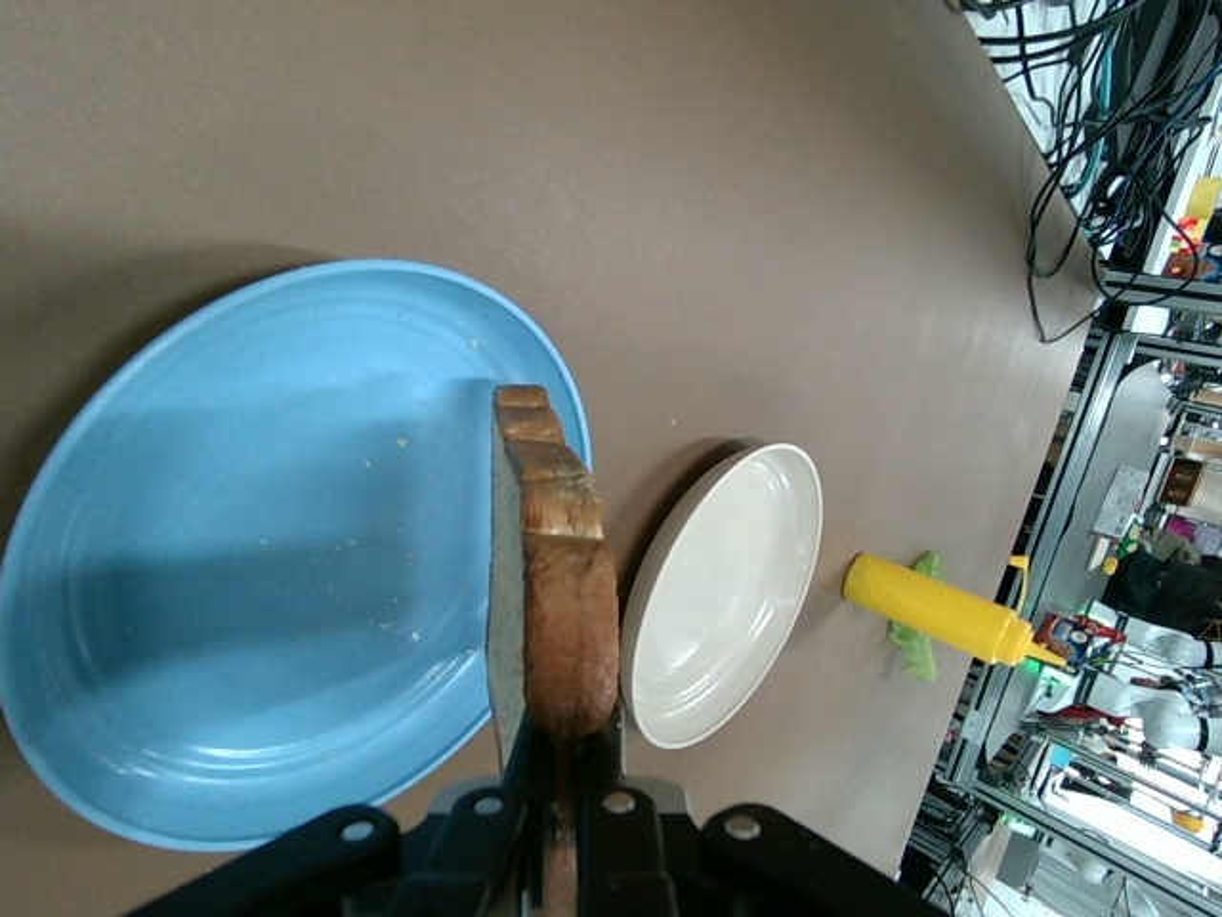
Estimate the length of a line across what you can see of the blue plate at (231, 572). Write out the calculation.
True size: about 19.1 cm
Opposite edges: (160, 846), (395, 263)
Apparent size = sqrt((395 - 160)^2 + (846 - 263)^2) = 629 px
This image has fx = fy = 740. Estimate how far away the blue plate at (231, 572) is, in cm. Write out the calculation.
Distance from the camera = focal length * true size / apparent size = 740 * 19.1 / 629 = 22.5 cm
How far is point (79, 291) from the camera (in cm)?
18.4
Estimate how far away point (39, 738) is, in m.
0.191
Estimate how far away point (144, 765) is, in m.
0.221
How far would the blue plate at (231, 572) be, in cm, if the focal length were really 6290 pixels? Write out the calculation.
Distance from the camera = focal length * true size / apparent size = 6290 * 19.1 / 629 = 191.0 cm
